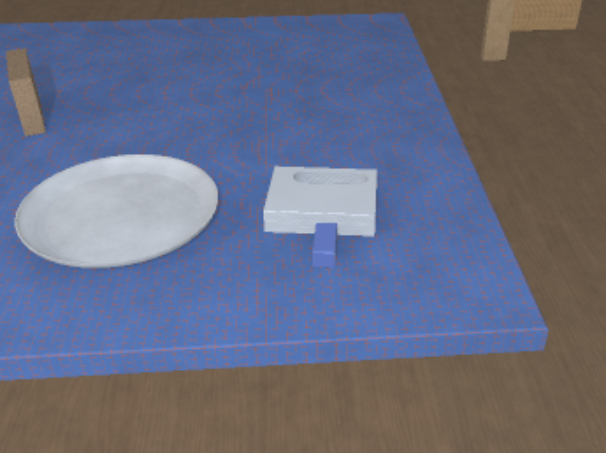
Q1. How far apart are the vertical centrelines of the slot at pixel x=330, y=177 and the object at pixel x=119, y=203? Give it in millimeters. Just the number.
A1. 236

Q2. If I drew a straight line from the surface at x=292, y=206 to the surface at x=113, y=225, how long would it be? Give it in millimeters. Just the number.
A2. 197

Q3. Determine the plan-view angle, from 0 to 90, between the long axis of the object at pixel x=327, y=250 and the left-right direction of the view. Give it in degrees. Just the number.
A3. 85

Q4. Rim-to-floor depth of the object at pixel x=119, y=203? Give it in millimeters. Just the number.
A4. 14

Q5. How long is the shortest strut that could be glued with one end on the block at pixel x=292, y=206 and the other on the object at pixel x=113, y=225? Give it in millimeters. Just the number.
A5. 55

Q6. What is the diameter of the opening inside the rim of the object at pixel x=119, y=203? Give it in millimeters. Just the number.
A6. 214

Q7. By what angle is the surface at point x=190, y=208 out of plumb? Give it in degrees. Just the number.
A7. 90

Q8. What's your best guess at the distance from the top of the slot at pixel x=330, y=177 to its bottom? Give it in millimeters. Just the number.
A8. 17

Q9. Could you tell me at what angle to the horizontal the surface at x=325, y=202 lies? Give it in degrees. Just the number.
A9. 0

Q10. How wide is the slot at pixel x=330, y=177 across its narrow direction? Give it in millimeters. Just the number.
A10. 28

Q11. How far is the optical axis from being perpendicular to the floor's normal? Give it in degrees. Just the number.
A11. 35

